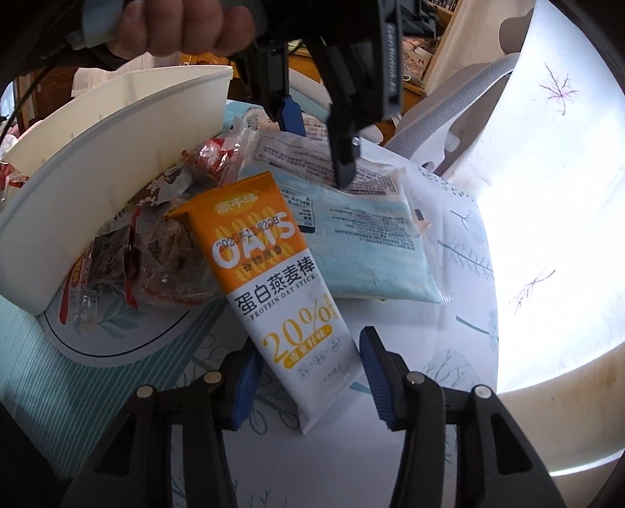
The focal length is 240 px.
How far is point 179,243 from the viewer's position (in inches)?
4.96

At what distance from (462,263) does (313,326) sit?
191 millimetres

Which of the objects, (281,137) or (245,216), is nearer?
(245,216)

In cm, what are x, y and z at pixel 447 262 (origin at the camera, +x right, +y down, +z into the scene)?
(13.2, -0.7, 20.9)

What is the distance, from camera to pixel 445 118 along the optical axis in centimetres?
29.4

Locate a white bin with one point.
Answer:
(116,156)

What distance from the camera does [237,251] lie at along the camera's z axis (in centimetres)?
9.5

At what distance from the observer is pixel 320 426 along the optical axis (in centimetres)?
11.3

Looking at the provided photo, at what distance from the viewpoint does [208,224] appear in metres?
0.091

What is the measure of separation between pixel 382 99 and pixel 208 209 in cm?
9.2

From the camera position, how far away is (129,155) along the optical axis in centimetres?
13.1

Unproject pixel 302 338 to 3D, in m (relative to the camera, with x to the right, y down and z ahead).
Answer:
(-0.005, 0.031, 0.105)

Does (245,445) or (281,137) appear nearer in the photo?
(245,445)

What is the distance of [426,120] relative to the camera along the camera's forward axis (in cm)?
31.0

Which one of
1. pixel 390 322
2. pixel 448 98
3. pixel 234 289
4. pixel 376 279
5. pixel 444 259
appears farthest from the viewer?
pixel 448 98

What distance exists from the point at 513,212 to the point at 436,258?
172 mm

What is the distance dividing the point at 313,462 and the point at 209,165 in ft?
0.743

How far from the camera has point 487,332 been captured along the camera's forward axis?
0.173 m
